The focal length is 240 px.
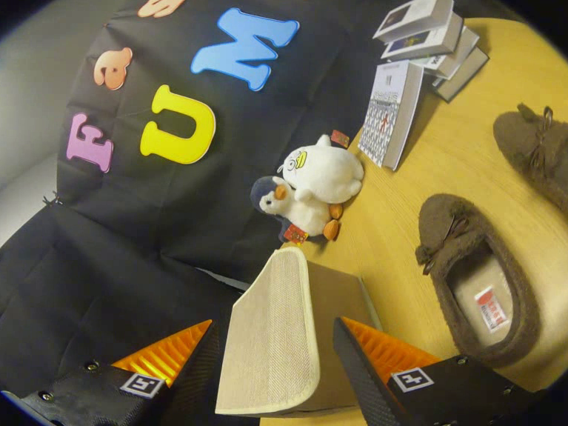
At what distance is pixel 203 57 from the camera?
2.118 feet

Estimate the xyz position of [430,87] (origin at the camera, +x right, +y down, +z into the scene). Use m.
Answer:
(0.271, -0.270, 0.327)

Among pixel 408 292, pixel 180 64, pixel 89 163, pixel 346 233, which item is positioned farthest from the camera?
pixel 89 163

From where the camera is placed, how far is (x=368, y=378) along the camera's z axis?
0.074 m

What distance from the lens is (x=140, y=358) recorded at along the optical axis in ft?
0.258

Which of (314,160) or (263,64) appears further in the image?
(263,64)

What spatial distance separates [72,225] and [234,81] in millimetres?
1052

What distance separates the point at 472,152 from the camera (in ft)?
0.853

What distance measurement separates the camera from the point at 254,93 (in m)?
0.729

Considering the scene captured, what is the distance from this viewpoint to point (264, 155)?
2.790ft

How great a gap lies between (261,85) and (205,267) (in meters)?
0.950

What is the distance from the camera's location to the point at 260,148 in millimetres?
837

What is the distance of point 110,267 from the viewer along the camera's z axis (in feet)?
2.729

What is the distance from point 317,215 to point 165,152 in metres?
0.671

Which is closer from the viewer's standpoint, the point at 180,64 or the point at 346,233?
the point at 346,233

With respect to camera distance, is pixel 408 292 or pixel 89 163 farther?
pixel 89 163

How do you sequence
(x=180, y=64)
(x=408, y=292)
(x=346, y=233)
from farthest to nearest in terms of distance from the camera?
(x=180, y=64) → (x=346, y=233) → (x=408, y=292)

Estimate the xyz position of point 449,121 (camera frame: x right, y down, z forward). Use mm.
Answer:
(280, -181, 312)

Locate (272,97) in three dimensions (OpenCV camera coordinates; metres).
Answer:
(-0.033, -0.448, 0.734)

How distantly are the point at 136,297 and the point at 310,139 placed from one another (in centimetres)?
96.6

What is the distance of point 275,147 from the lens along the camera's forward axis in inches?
32.82

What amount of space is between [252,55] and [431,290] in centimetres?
87.1

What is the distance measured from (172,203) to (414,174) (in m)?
0.898
